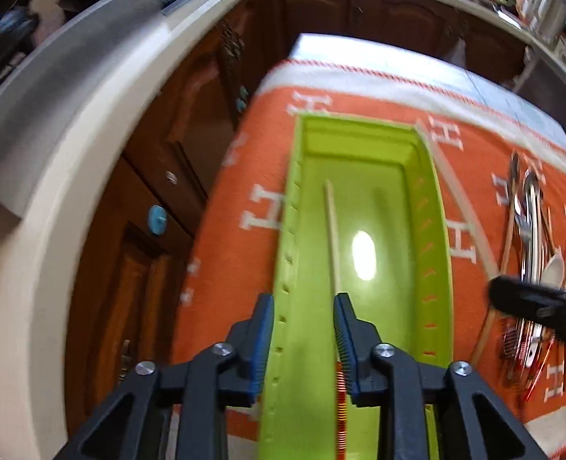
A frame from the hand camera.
1. farther from camera: the surface at (159, 44) or the surface at (195, 376)?
The surface at (159, 44).
2. Quick check: how far is the surface at (212, 364) from the surface at (430, 323)?
15.5 cm.
3. What's the 3D distance the surface at (391, 156) to the surface at (195, 376)?
24.1 cm.
4. How long would a straight line from the surface at (415, 259) to the surface at (159, 44) be?
35.8 cm.
5. Report the depth difference of the surface at (391, 156) with respect to the surface at (430, 323).
7.6 cm.
6. Quick one: depth of the surface at (129, 290)?
25.5 cm.
